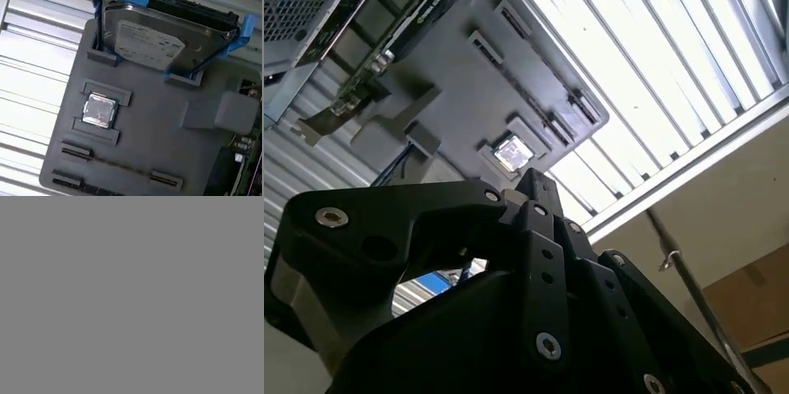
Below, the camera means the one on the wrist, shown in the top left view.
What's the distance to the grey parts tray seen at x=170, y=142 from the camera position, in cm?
36.9 cm
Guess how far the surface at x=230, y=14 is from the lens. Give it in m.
0.233 m
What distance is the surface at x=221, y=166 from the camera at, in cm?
32.6 cm
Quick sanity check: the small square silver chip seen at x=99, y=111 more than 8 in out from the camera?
yes
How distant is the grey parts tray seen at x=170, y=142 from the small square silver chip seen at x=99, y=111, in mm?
91 mm
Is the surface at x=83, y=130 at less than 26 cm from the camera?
no
